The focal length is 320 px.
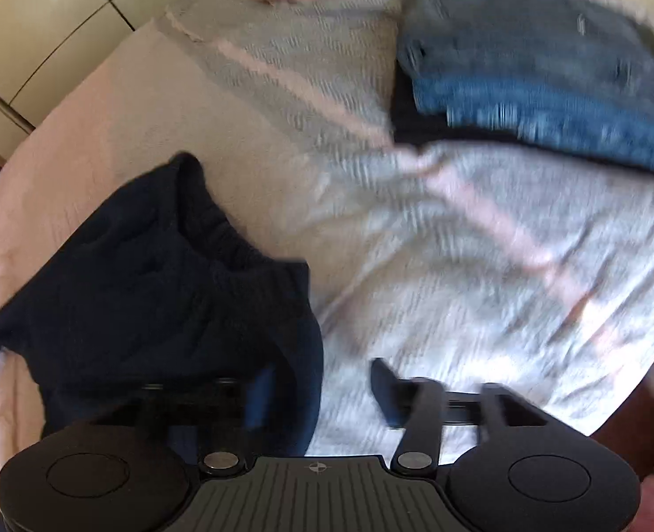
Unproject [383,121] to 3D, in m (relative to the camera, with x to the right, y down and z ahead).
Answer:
(0.049, -0.124, 0.260)

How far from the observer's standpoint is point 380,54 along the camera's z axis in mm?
301

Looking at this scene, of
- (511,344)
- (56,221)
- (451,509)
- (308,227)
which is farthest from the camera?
(56,221)

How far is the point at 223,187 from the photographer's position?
0.29 meters

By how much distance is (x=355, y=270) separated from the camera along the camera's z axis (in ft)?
0.69

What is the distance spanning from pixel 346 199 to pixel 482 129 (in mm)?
123

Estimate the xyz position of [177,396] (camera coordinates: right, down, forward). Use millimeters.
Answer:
(-42, 36, 80)

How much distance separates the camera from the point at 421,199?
0.718 feet

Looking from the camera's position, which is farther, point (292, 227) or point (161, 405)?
point (292, 227)

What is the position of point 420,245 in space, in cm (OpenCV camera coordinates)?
(6.0, -1.3, 20.5)

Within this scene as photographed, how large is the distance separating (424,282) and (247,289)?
11.2 cm

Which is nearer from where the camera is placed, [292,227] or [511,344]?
[511,344]

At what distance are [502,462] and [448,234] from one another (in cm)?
16.8

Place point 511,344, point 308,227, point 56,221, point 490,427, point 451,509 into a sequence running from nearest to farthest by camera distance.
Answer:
1. point 451,509
2. point 490,427
3. point 511,344
4. point 308,227
5. point 56,221

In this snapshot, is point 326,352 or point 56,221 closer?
point 326,352

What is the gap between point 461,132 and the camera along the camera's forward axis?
0.747 feet

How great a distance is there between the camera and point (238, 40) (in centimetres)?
42.7

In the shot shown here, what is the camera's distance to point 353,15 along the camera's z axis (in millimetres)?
354

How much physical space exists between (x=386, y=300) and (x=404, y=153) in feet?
0.39

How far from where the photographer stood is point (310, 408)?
0.17 metres

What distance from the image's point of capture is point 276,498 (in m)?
0.04

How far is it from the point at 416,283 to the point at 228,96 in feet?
1.06

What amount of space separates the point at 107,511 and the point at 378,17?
484mm
